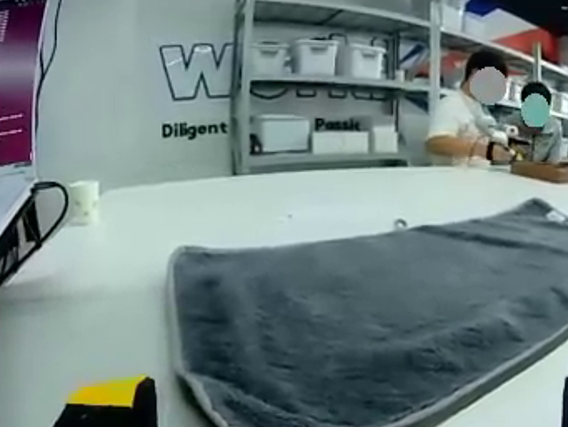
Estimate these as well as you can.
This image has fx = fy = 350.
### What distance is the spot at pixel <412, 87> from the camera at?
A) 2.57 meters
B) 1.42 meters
A

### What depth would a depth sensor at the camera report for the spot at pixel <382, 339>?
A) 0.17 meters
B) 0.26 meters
B

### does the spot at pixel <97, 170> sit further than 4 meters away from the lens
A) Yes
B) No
B

